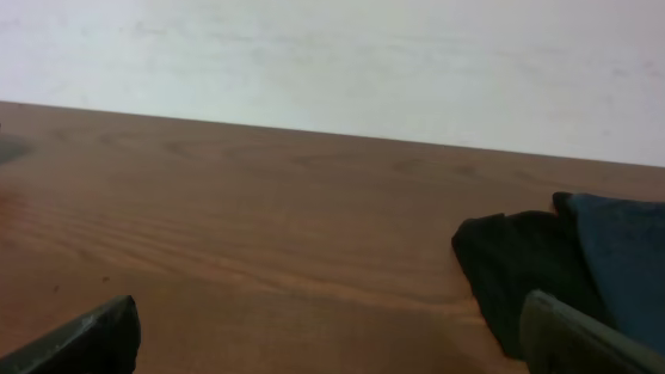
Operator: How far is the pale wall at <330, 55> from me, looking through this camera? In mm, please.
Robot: 555 mm
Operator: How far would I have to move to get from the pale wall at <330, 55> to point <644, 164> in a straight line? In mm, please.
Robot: 472 mm
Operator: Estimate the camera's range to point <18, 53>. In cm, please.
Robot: 64.2 cm
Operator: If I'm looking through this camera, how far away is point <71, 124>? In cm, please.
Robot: 61.5 cm
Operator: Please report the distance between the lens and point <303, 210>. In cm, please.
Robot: 43.2 cm
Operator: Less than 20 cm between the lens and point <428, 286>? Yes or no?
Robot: no
